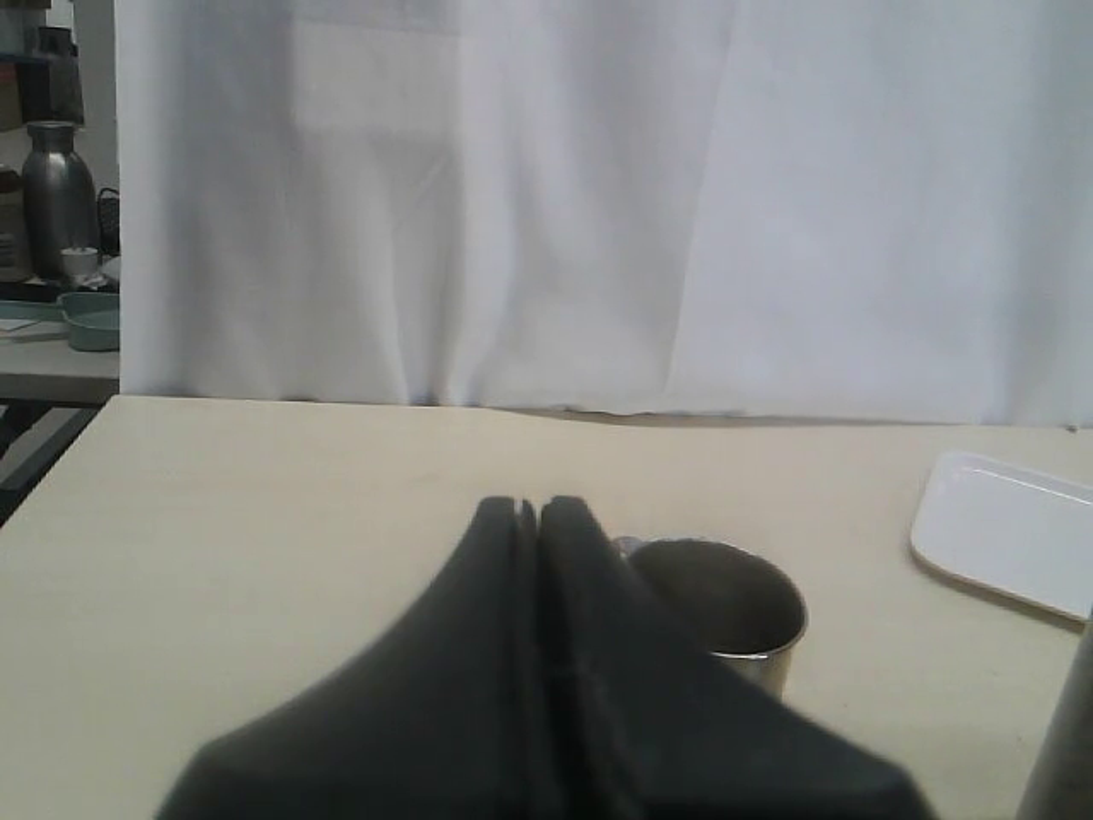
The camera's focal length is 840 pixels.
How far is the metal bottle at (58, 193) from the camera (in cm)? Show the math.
Real size ≈ 15.4 cm
Edges: (52, 122), (64, 248)
Apparent size = sqrt((64 - 52)^2 + (248 - 122)^2) = 127 px
Distance = focal length * real size / apparent size = 840 * 15.4 / 127 = 101.9 cm
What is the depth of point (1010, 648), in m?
0.480
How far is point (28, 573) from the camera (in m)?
0.477
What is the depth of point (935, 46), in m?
0.645
